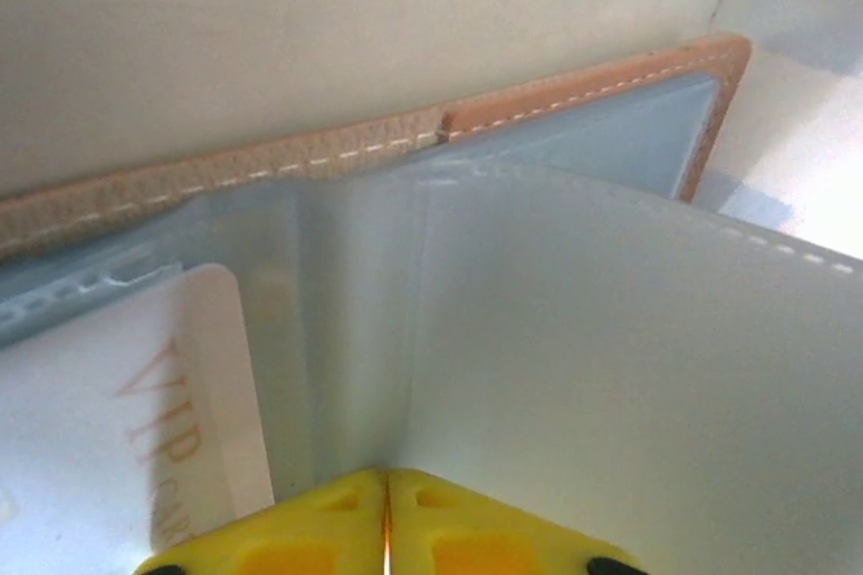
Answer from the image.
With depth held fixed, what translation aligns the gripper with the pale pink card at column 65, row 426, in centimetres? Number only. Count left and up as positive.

3.1, 3.3

